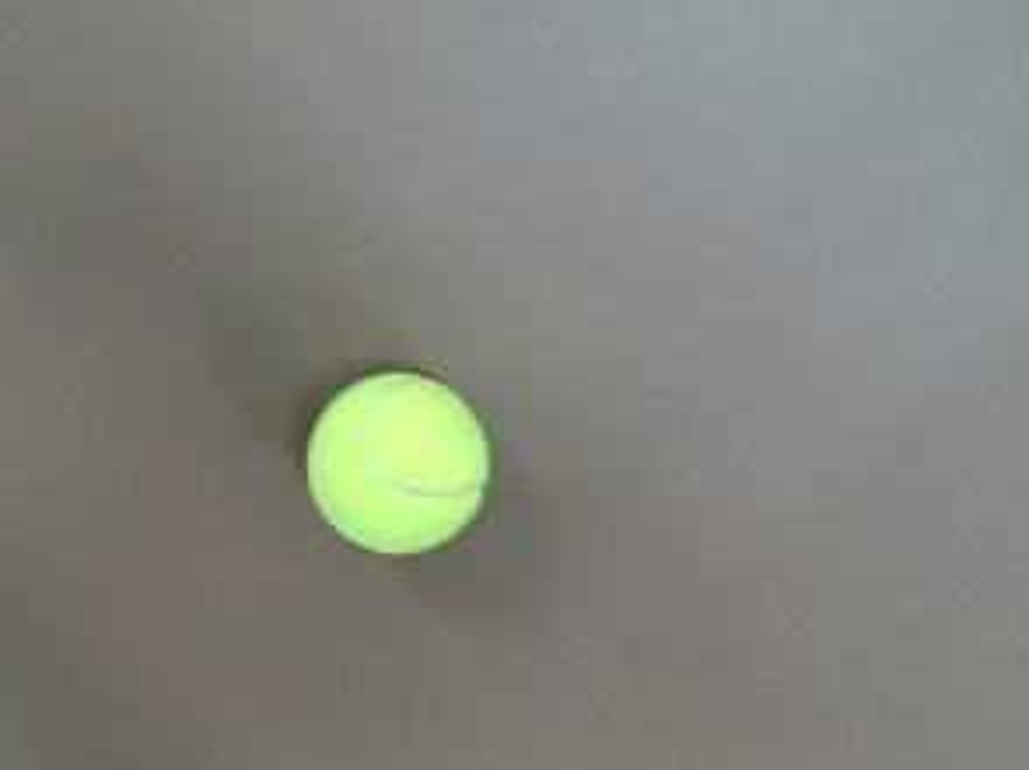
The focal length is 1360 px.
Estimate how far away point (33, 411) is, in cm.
53.7
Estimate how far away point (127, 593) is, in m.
0.554
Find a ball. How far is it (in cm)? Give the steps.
Position in the image: (397, 463)
Opposite edges: (306, 465), (491, 465)
Apparent span = 491 - 306 = 185 px
True span: about 6.8 cm
Distance from the camera = focal length * true span / apparent span = 1360 * 6.8 / 185 = 50.0 cm
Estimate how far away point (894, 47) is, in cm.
47.6
